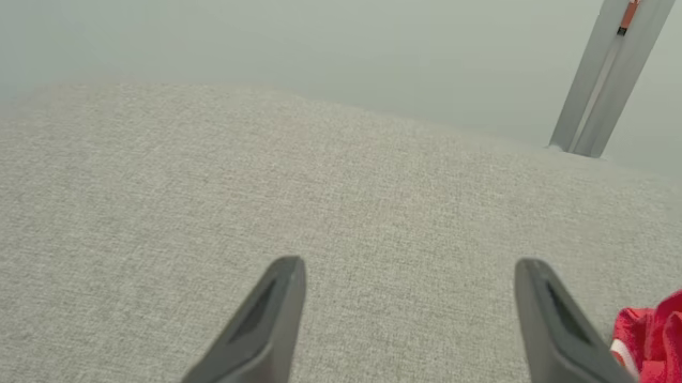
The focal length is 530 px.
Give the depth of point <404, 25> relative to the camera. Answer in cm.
About 70.7 cm

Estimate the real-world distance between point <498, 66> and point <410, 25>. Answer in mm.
About 130 mm

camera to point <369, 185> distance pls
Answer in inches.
About 13.2 in

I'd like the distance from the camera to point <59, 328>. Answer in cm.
About 22.3 cm

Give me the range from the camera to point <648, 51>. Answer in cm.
About 64.8 cm

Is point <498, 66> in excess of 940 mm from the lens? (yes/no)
No

